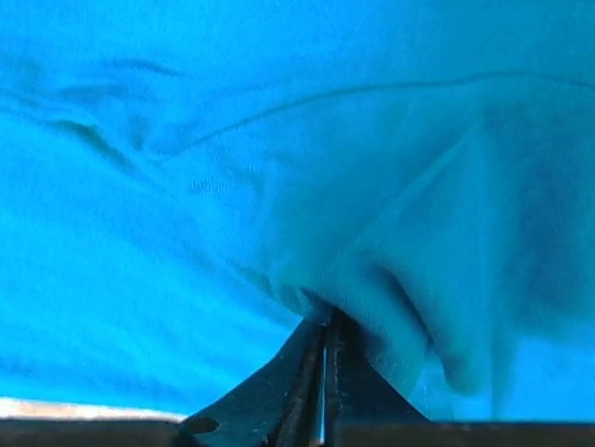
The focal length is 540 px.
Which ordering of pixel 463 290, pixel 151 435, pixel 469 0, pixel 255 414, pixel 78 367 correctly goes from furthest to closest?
pixel 78 367 > pixel 463 290 > pixel 469 0 > pixel 255 414 > pixel 151 435

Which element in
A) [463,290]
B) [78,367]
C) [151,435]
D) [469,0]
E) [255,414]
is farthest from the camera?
[78,367]

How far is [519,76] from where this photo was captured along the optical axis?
10.8 cm

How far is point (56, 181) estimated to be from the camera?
134mm

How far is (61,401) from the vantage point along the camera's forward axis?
0.598 ft

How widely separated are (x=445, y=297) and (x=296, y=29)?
77 mm

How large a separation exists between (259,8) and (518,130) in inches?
2.37

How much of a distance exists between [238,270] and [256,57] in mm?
57

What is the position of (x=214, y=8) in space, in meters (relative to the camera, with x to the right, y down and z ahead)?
(-0.016, -0.041, 0.106)

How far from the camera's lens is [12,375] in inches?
6.95

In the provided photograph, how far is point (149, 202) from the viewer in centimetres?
13.6

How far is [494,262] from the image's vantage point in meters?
0.14

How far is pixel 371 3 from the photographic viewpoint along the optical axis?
0.10 metres

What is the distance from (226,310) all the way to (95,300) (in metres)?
0.04

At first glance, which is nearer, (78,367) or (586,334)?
(586,334)

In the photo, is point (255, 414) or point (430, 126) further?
point (430, 126)

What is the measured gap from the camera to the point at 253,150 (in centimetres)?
12.3

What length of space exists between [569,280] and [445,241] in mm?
36

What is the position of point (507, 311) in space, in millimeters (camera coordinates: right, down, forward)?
(59, 24, 144)

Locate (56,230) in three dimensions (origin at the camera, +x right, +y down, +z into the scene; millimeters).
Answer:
(-61, 2, 142)

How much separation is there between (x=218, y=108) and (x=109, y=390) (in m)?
0.11

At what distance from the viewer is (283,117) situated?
119 millimetres

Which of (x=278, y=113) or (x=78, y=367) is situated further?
(x=78, y=367)
